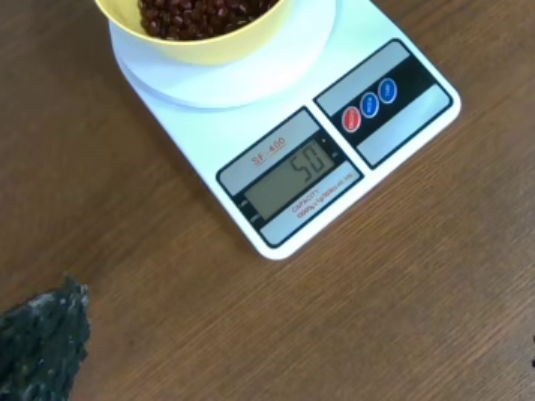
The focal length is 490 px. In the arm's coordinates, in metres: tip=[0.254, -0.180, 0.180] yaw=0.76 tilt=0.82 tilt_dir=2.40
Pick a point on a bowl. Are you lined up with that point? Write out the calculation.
Bowl: pixel (200, 47)
Going straight down, the gripper lands at: (339, 326)
Offset right in the image: about -0.067 m
Offset up in the image: about 0.130 m
Image right, in the arm's axes = (cos(yaw), sin(yaw)) = (cos(0.76), sin(0.76)) = (0.725, 0.689)
Image up, in the arm's axes = (-sin(yaw), cos(yaw)) = (-0.689, 0.725)
Move = offset right * image right + offset up * image up = -0.067 * (0.725, 0.689) + 0.130 * (-0.689, 0.725) = (-0.138, 0.048) m
Goal = tip + move = (0.254, -0.180) + (-0.138, 0.048) = (0.116, -0.132) m
Length of the move = sqrt((-0.138)^2 + 0.048^2) = 0.146 m
Lined up (within 0.02 m)? 0.146 >= 0.02, so no
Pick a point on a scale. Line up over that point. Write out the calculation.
Scale: pixel (294, 165)
Going straight down, the gripper lands at: (339, 326)
Offset right in the image: about -0.026 m
Offset up in the image: about 0.089 m
Image right, in the arm's axes = (cos(yaw), sin(yaw)) = (cos(0.76), sin(0.76)) = (0.725, 0.689)
Image up, in the arm's axes = (-sin(yaw), cos(yaw)) = (-0.689, 0.725)
Move = offset right * image right + offset up * image up = -0.026 * (0.725, 0.689) + 0.089 * (-0.689, 0.725) = (-0.080, 0.047) m
Goal = tip + move = (0.254, -0.180) + (-0.080, 0.047) = (0.174, -0.133) m
Length of the move = sqrt((-0.080)^2 + 0.047^2) = 0.093 m
Lined up before the move (within 0.02 m)? 0.093 >= 0.02, so no
